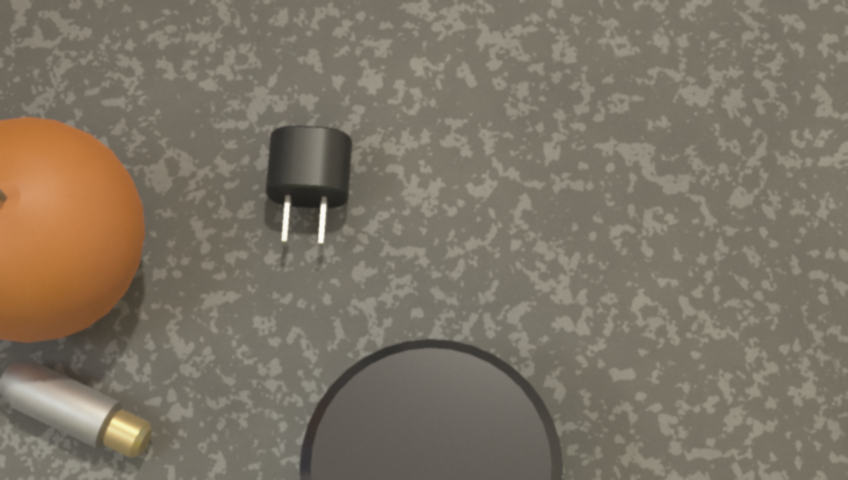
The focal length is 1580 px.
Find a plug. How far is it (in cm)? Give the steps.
Location: (308, 171)
Edges: (266, 183), (348, 189)
Span in pixels = √((348 − 266)² + (189 − 183)²) = 82 px
Real span ≈ 2.9 cm
Depth = focal length × real span ÷ span in pixels = 1580 × 2.9 ÷ 82 = 55.9 cm
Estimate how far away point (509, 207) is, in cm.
56.5
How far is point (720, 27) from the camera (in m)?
0.58
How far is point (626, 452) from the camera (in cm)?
54.0
